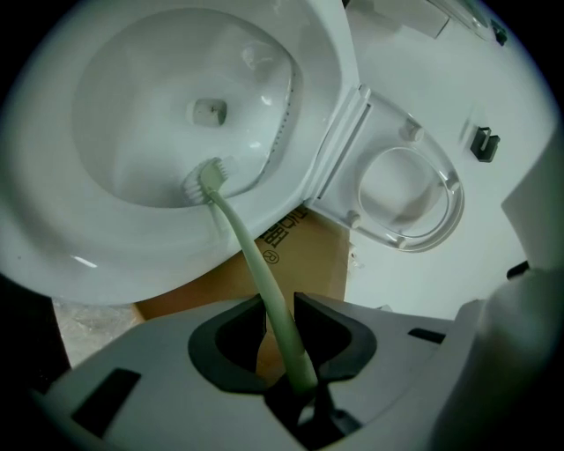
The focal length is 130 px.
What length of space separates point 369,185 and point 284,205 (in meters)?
0.29

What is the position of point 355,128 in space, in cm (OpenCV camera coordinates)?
(19.5, -26.3, 27.6)

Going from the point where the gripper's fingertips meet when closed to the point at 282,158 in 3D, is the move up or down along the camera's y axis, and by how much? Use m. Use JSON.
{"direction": "up", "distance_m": 0.229}

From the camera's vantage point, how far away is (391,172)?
1.054 ft

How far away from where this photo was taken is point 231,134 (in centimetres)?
28.8

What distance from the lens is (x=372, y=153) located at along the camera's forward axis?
28.5 centimetres

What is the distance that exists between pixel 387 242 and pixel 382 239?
0.03m

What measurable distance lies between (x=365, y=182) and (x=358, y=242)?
0.38 meters

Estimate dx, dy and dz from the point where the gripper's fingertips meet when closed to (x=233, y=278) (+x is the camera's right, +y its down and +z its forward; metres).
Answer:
(-0.094, 0.037, 0.111)

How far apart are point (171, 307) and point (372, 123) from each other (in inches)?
22.54

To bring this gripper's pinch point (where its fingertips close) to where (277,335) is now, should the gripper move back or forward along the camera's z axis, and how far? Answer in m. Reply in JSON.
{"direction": "back", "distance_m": 0.029}

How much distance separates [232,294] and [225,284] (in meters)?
0.02

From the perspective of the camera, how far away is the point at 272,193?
30.4 centimetres

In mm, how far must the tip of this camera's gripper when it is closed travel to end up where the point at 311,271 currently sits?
204

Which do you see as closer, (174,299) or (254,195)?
(174,299)

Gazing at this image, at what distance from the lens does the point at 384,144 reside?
0.857 ft

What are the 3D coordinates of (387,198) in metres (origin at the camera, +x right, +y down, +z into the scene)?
(0.354, -0.099, 0.373)

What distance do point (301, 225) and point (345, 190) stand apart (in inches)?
6.75

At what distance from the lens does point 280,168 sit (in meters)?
0.32

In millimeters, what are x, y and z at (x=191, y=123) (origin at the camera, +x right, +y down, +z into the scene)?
(-214, -249, 233)

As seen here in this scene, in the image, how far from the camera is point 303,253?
1.083 ft

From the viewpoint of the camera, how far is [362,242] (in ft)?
2.07

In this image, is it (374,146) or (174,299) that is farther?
(374,146)

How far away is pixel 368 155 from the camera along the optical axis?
0.29 metres
